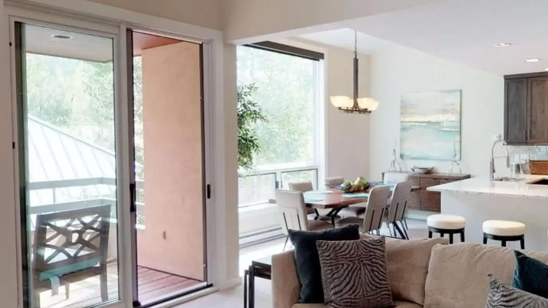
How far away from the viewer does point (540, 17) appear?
3472mm

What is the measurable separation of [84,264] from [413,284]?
2.60 m

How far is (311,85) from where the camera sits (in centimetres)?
799

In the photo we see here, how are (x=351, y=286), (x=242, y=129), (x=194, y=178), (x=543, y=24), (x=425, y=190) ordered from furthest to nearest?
(x=425, y=190)
(x=242, y=129)
(x=194, y=178)
(x=543, y=24)
(x=351, y=286)

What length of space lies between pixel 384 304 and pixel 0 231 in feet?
8.41

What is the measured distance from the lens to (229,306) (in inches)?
172

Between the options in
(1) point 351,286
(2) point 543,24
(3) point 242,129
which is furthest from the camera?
(3) point 242,129

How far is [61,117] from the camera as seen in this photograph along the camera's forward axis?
3940mm

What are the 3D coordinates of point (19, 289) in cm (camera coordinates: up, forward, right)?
(-93, 364, -170)

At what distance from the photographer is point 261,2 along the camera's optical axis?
443 centimetres

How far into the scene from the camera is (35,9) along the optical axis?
3.70 metres

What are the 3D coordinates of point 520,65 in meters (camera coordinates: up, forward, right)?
(1.16, 5.93, 3.22)

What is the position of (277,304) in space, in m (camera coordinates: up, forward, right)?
(-0.95, 3.10, 0.04)

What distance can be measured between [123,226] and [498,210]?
343 centimetres

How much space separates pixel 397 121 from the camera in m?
8.55

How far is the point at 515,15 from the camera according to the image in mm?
3421

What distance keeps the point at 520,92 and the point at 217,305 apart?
5.30 meters

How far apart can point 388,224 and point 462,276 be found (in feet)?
12.1

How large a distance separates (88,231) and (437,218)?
9.86 ft

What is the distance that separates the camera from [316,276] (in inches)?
120

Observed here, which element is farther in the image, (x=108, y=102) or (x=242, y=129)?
(x=242, y=129)

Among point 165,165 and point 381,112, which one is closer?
point 165,165

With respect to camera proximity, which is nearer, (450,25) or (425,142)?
(450,25)
